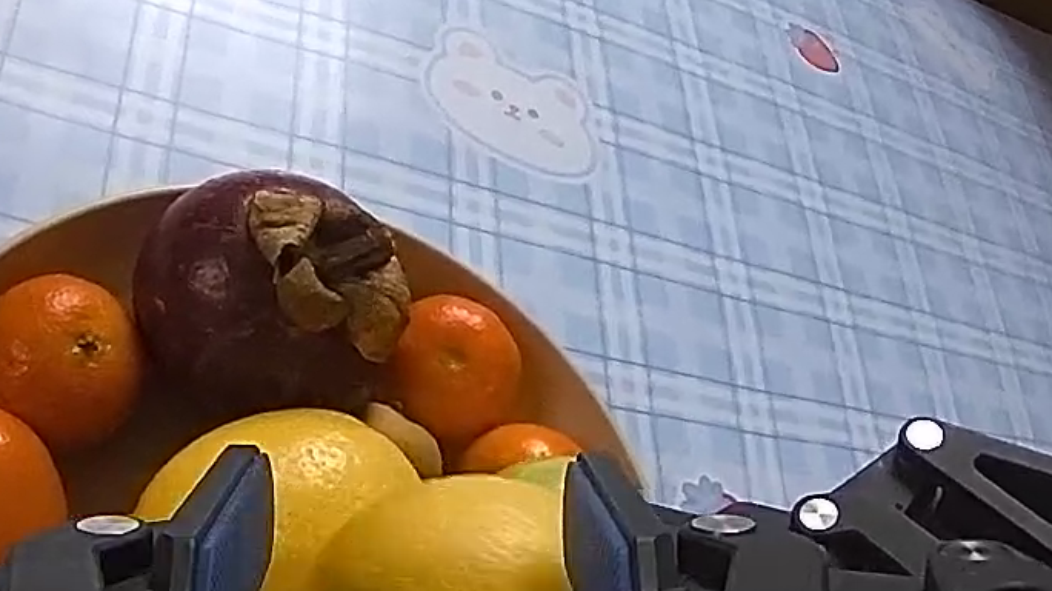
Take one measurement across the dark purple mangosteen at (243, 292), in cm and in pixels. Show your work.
True size ≈ 6.1 cm
Opposite edges: (129, 292), (411, 292)
Size in pixels = 411 - 129 = 282 px
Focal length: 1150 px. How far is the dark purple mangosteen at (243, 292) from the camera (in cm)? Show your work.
Distance = focal length × true size / size in pixels = 1150 × 6.1 / 282 = 24.9 cm
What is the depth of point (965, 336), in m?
0.431
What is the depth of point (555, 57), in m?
0.406
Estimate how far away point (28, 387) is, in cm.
22.3
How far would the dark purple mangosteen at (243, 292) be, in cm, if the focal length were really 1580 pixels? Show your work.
Distance = focal length × true size / size in pixels = 1580 × 6.1 / 282 = 34.2 cm
